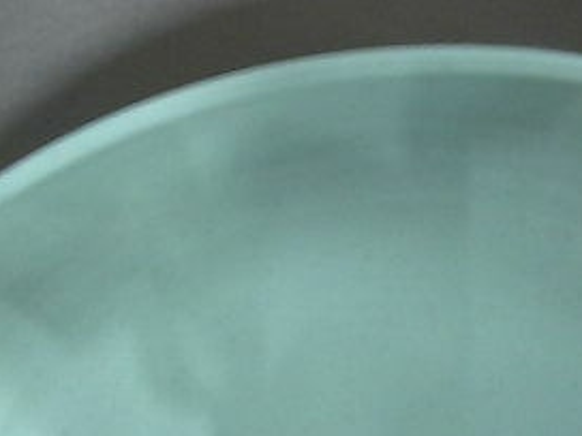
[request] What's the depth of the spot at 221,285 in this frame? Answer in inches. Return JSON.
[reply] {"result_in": 6}
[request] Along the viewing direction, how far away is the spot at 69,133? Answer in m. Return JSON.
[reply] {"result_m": 0.15}
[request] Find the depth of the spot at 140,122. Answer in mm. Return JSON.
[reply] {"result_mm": 121}
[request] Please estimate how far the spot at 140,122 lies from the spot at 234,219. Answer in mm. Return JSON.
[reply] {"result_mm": 27}
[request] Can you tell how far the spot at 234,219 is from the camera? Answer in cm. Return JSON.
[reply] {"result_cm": 14}
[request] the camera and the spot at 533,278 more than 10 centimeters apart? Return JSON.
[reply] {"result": true}
